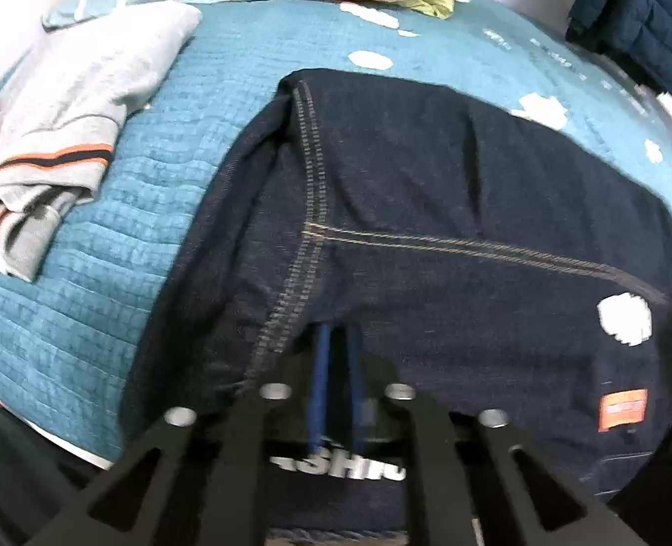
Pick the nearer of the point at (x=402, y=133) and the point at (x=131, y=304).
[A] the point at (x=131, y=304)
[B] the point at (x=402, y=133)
[A]
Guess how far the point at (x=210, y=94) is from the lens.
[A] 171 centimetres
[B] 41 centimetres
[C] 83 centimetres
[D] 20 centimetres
[D]
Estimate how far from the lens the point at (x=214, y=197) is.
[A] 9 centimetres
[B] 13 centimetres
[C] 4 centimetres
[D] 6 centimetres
[B]
